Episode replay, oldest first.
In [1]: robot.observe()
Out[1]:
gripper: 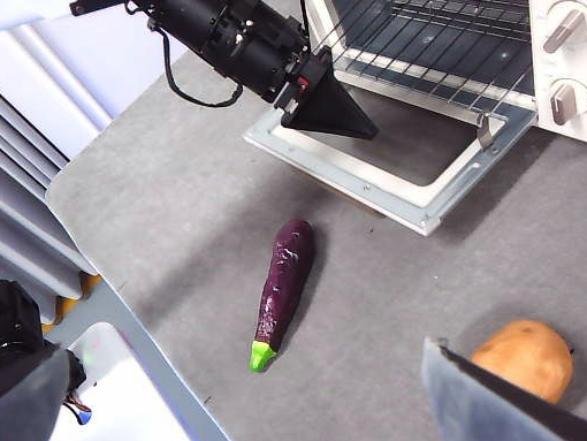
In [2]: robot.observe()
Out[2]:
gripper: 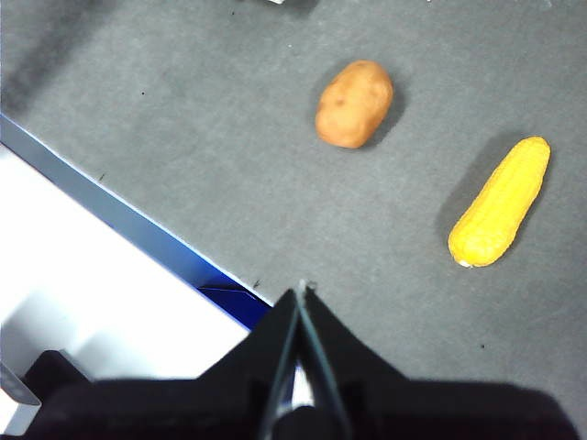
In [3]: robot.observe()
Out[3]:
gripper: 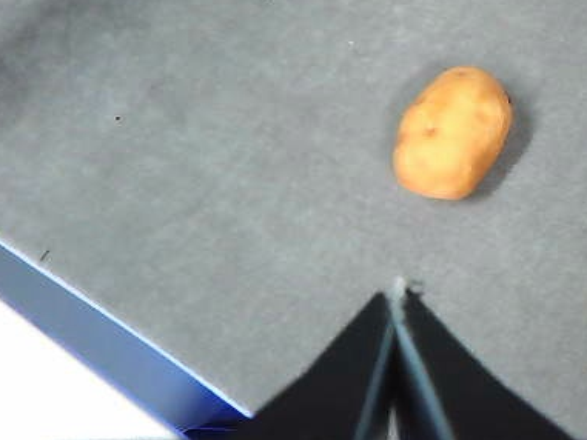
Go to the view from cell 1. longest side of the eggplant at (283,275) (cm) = 16.2
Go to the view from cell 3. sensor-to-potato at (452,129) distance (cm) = 40.8
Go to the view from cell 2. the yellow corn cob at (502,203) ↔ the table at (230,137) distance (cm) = 27.7
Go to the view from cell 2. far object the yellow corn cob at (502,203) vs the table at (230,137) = table
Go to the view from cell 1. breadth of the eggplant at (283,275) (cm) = 3.9
